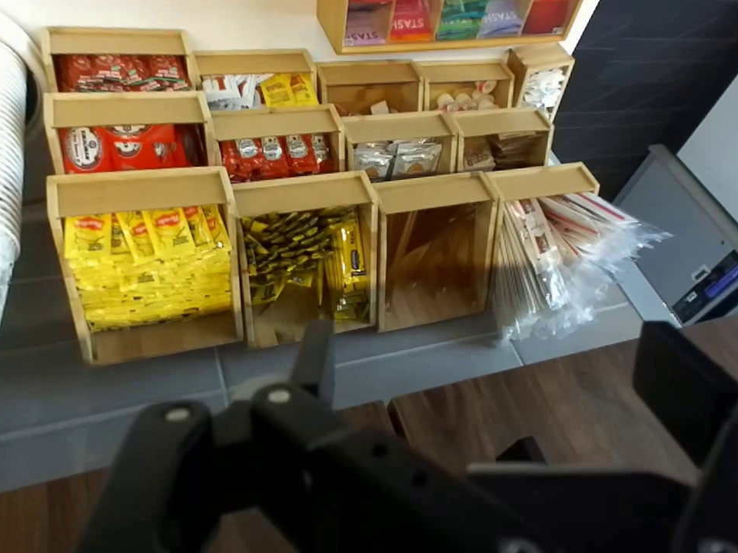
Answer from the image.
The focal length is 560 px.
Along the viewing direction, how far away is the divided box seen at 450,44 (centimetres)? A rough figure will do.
76cm.
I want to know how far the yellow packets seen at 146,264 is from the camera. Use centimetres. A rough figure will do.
56cm.
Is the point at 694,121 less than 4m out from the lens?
Yes.
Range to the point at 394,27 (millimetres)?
728mm.
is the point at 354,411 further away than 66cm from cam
No.
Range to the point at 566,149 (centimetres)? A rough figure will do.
224cm.
